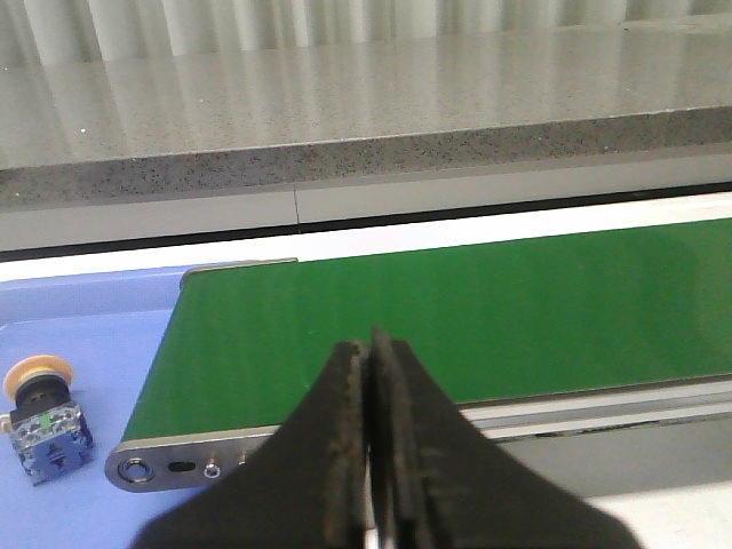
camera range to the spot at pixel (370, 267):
37 cm.
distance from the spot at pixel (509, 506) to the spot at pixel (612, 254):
33 cm.
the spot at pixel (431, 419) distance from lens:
8 cm.
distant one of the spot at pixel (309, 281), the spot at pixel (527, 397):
The spot at pixel (309, 281).
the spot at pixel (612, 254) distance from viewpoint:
36 cm.
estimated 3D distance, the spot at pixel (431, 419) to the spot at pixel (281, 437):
2 cm.
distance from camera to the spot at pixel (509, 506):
6 cm.
